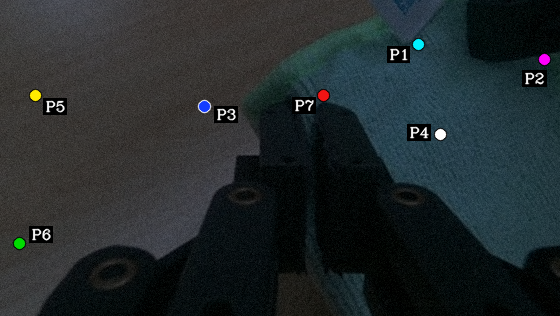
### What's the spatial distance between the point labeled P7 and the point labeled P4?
44 millimeters.

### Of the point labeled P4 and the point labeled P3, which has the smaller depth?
The point labeled P4.

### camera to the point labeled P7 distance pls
110 millimeters.

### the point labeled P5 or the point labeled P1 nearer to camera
The point labeled P1.

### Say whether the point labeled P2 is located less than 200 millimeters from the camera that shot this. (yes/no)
Yes.

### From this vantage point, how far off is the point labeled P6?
130 millimeters.

